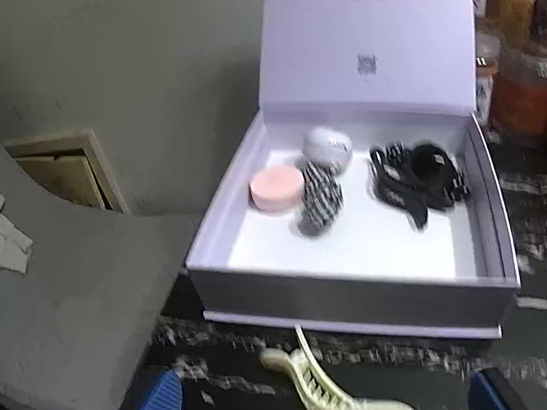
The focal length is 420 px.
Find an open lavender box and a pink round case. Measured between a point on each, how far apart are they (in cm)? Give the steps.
Open lavender box: at (354, 300), depth ~ 27.4 cm
Pink round case: at (276, 188), depth ~ 37.8 cm
Difference in the image plane ~ 11.1 cm
Depth difference = 37.8 - 27.4 = 10.4 cm
Distance = sqrt(difference in the image plane**2 + depth difference**2) = sqrt(11.1**2 + 10.4**2) = 15.2 cm
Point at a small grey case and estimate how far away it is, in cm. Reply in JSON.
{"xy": [327, 145], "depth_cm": 38.8}
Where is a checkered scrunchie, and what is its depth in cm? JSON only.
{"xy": [320, 201], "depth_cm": 35.3}
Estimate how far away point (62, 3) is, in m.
0.547
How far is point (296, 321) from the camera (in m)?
0.302
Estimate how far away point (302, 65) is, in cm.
40.2
